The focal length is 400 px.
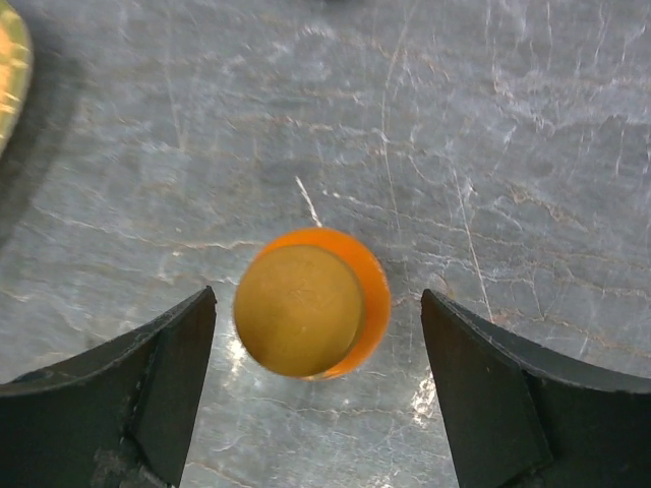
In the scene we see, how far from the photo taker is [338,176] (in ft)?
0.784

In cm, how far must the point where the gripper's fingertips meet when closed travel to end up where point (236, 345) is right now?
10.5

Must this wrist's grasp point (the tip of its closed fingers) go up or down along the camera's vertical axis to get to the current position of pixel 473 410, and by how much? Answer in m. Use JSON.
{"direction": "down", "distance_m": 0.021}

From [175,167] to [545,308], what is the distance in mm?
234

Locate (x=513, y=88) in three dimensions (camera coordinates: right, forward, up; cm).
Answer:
(11.3, 23.5, 9.3)

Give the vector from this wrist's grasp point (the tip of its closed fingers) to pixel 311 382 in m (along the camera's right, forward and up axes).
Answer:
(-0.005, 0.079, -0.058)

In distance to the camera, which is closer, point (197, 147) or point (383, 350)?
point (383, 350)

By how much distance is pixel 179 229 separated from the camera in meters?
0.244

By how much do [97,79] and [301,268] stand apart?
0.233 meters

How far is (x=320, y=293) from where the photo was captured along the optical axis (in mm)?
115

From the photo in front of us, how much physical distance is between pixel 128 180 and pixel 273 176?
3.65 inches

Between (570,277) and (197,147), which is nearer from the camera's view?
(570,277)

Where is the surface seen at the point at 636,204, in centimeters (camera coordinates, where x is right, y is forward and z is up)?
(17.7, 22.3, 2.3)

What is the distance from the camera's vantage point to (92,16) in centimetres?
26.4

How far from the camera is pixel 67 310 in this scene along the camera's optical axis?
0.244 metres

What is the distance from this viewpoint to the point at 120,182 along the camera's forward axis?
0.250 meters

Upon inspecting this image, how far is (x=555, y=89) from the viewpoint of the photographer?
23.3cm

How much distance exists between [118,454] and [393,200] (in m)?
0.189

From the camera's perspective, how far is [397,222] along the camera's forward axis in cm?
23.3

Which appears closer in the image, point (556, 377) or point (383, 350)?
point (556, 377)

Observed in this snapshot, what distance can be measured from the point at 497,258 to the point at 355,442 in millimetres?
132

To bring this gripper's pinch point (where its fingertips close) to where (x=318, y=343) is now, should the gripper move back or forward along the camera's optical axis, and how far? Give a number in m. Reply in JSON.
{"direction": "back", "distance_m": 0.035}

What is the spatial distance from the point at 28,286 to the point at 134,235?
76 mm

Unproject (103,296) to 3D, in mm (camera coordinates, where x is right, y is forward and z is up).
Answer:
(-136, 243, -32)

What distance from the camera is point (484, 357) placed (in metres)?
0.092
